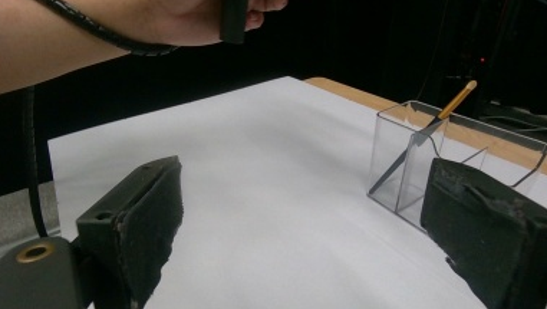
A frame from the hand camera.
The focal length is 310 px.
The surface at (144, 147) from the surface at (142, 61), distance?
Roughly 0.793 meters in a straight line.
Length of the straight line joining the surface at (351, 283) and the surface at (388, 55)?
Roughly 1.373 meters in a straight line.
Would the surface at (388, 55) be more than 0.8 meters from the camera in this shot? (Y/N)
Y
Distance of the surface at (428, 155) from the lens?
Estimated at 0.272 meters.
